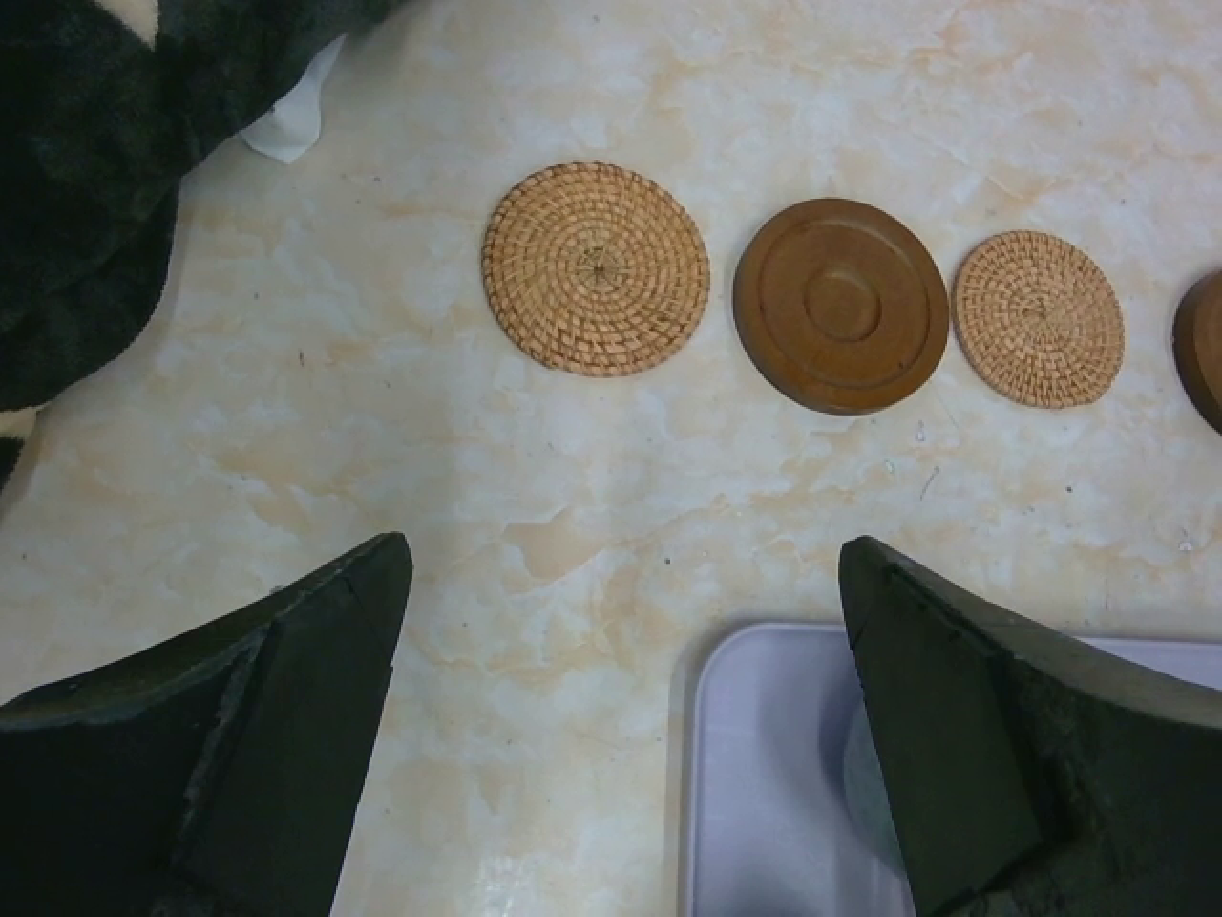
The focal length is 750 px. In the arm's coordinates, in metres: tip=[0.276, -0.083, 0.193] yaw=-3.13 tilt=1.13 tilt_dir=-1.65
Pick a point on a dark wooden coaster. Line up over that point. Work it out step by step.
Dark wooden coaster: at (1190, 323)
Where the gripper would land: (557, 608)
Error right in the image ≈ 0.334 m
Error up in the image ≈ 0.151 m
Image right, in the arm's axes = (cos(yaw), sin(yaw)) = (cos(-3.13), sin(-3.13)) = (-1.000, -0.012)
Image up, in the arm's axes = (-sin(yaw), cos(yaw)) = (0.012, -1.000)
Move = error right · image right + error up · image up = 0.334 · (-1.000, -0.012) + 0.151 · (0.012, -1.000) = (-0.332, -0.155) m
Target = tip + move = (0.276, -0.083) + (-0.332, -0.155) = (-0.056, -0.238) m
Length of the move = √((-0.332)² + (-0.155)²) = 0.366 m
Already lined up (within 0.02 m)? 0.366 ≥ 0.02, so no
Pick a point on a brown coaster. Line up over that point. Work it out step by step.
Brown coaster: at (596, 262)
Where the gripper would land: (557, 608)
Error right in the image ≈ 0.014 m
Error up in the image ≈ 0.158 m
Image right, in the arm's axes = (cos(yaw), sin(yaw)) = (cos(-3.13), sin(-3.13)) = (-1.000, -0.012)
Image up, in the arm's axes = (-sin(yaw), cos(yaw)) = (0.012, -1.000)
Move = error right · image right + error up · image up = 0.014 · (-1.000, -0.012) + 0.158 · (0.012, -1.000) = (-0.012, -0.158) m
Target = tip + move = (0.276, -0.083) + (-0.012, -0.158) = (0.264, -0.241) m
Length of the move = √((-0.012)² + (-0.158)²) = 0.158 m
Already lined up (within 0.02 m)? 0.158 ≥ 0.02, so no
